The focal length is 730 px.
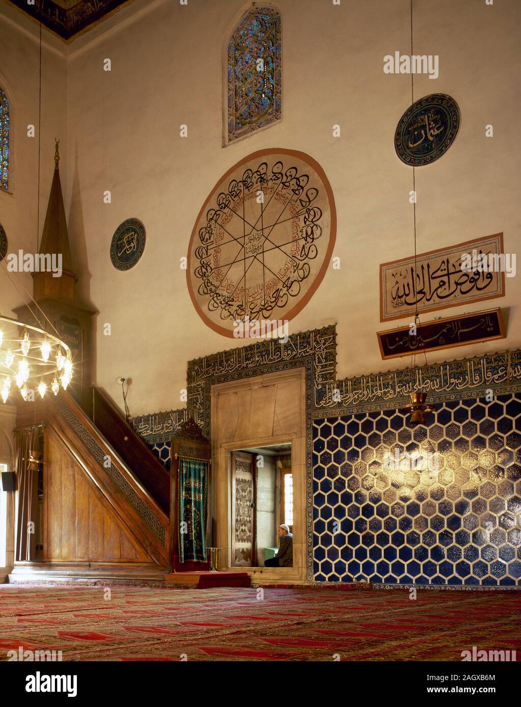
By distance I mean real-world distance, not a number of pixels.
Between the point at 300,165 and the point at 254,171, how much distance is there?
2.14 feet

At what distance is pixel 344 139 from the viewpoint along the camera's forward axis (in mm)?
6961

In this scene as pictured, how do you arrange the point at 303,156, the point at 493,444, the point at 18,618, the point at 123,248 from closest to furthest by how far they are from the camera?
the point at 18,618
the point at 493,444
the point at 303,156
the point at 123,248

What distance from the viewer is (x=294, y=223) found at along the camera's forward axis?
7.23 meters

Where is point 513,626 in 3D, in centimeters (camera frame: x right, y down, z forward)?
(96, 104, 276)

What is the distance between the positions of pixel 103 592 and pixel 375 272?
347 centimetres

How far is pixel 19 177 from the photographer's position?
30.9 ft

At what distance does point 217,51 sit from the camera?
27.5 feet

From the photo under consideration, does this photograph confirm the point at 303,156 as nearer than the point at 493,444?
No

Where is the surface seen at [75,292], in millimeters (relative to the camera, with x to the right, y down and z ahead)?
(-2374, -782, 9359)

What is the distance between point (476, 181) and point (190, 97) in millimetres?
4043

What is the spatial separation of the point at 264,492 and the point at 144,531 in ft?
4.99

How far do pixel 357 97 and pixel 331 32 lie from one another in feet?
2.88

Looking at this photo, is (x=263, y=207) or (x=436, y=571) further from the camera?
(x=263, y=207)

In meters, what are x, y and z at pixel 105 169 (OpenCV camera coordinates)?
(-2.02, -2.40, 9.47)

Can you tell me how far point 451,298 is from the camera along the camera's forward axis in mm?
5871

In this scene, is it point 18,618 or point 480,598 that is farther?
point 480,598

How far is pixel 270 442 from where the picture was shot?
22.8ft

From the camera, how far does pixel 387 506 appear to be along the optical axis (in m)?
5.92

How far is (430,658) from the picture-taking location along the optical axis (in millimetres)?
1935

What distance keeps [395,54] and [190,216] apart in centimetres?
282

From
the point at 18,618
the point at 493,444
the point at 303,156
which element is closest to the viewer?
the point at 18,618

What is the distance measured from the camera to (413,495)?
5.78 meters
